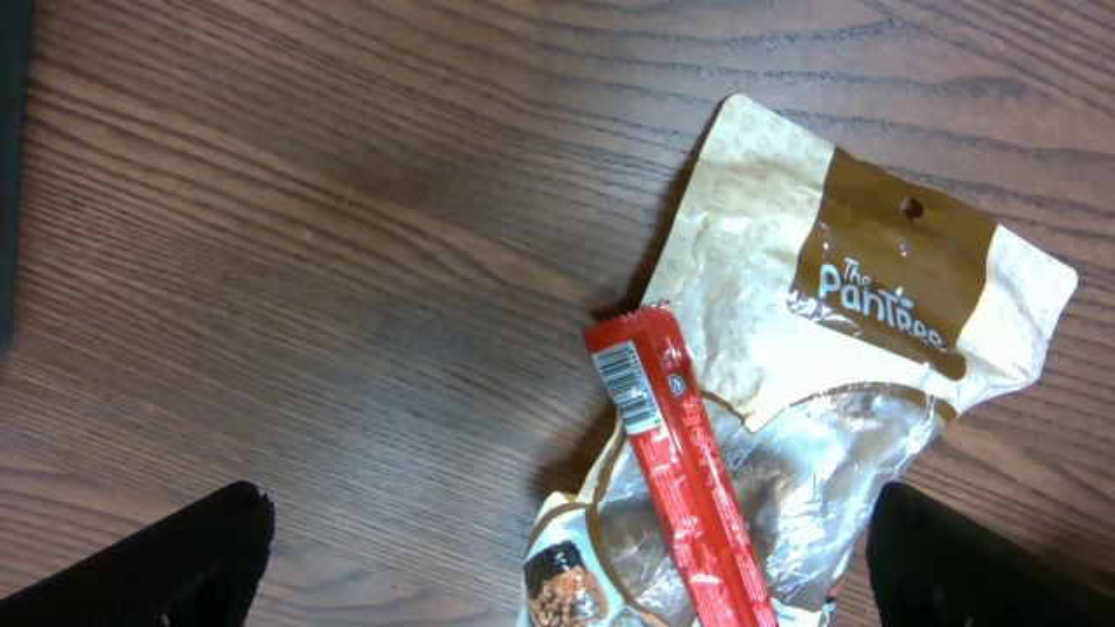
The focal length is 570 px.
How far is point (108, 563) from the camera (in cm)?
6.5
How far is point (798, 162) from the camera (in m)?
0.199
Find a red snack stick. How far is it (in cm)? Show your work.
Location: (636, 345)
Edges: (650, 490), (721, 461)
Size in the image = √((721 − 650)² + (490 − 461)²) = 77 px
True size ≈ 2.7 cm
Distance = focal length × true size / size in the image = 570 × 2.7 / 77 = 20.0 cm
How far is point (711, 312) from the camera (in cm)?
19.9
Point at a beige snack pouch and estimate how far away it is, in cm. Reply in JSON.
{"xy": [868, 305], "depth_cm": 19.3}
